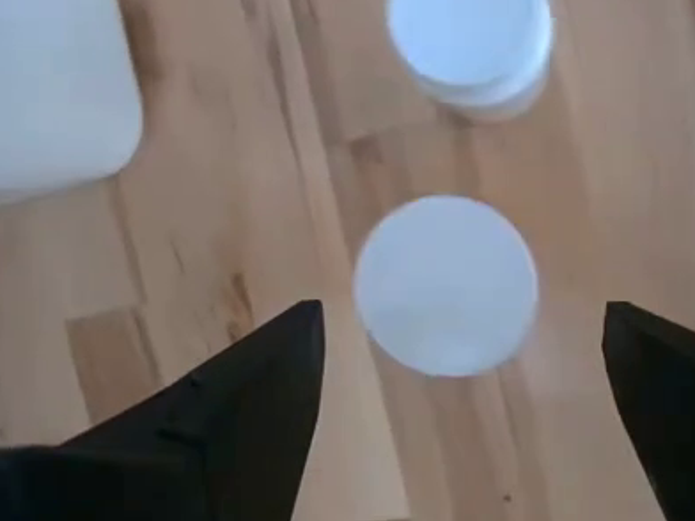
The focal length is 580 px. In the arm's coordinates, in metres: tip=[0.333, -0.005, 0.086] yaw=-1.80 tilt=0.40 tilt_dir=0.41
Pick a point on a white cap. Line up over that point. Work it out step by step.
White cap: at (445, 279)
Spot straight below the gripper: (492, 295)
Error right in the picture ≈ -0.011 m
Error up in the picture ≈ 0.005 m
Picture right, in the arm's axes = (cos(yaw), sin(yaw)) = (cos(-1.80), sin(-1.80)) = (-0.227, -0.974)
Picture up, in the arm's axes = (-sin(yaw), cos(yaw)) = (0.974, -0.227)
Move = error right · picture right + error up · picture up = -0.011 · (-0.227, -0.974) + 0.005 · (0.974, -0.227) = (0.007, 0.010) m
Goal = tip + move = (0.333, -0.005) + (0.007, 0.010) = (0.340, 0.005) m
Distance to move = √(0.007² + 0.010²) = 0.012 m
Lined up before moving (within 0.02 m)? 0.012 < 0.02, so yes
